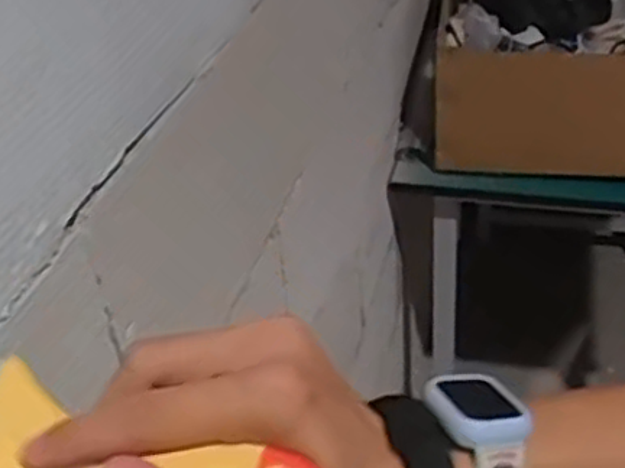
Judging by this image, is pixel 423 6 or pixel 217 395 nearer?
pixel 217 395

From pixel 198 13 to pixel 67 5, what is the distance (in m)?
0.16

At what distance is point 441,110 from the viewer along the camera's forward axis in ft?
4.29

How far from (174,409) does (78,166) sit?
0.22 metres

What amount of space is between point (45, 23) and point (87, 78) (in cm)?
4.3

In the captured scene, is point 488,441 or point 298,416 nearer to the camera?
point 298,416

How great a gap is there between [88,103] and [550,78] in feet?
2.92

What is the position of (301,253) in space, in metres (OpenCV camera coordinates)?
(-0.010, 0.022, 0.984)

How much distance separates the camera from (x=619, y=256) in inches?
90.68

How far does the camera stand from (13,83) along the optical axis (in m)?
0.41

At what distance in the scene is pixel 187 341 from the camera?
0.31m

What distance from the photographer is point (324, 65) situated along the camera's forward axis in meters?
1.13

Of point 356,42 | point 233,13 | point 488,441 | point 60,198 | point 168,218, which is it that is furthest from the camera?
point 356,42

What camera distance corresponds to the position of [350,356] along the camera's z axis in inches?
45.64

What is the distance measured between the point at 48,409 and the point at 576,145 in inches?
42.70

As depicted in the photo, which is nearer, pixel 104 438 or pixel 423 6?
pixel 104 438

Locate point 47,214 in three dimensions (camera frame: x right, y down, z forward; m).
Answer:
(-0.128, -0.009, 0.450)

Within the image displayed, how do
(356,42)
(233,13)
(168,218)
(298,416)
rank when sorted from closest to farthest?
(298,416) → (233,13) → (168,218) → (356,42)

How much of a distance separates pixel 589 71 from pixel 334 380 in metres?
1.00

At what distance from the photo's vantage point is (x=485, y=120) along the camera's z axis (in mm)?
1291

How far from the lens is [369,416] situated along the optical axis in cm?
33.3

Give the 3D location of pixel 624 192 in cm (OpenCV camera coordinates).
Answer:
(47.7, -6.4, 130.7)

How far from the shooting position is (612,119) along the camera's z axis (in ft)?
4.05
